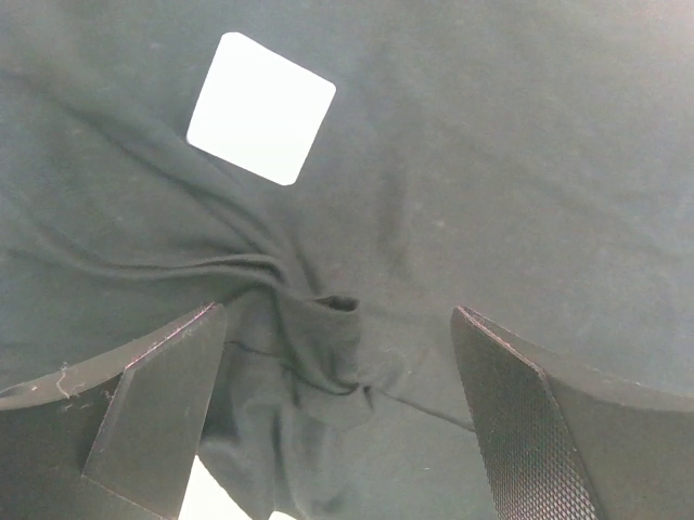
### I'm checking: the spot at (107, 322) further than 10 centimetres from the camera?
Yep

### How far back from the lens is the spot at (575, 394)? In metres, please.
About 0.074 metres from the camera.

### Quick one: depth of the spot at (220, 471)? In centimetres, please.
It's about 20.8 centimetres away.

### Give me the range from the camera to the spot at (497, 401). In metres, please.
Its depth is about 0.106 metres.

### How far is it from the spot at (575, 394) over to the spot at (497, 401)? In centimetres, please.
Around 3.4 centimetres, point to point.

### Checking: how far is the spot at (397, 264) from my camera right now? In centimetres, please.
It's 22.4 centimetres away.

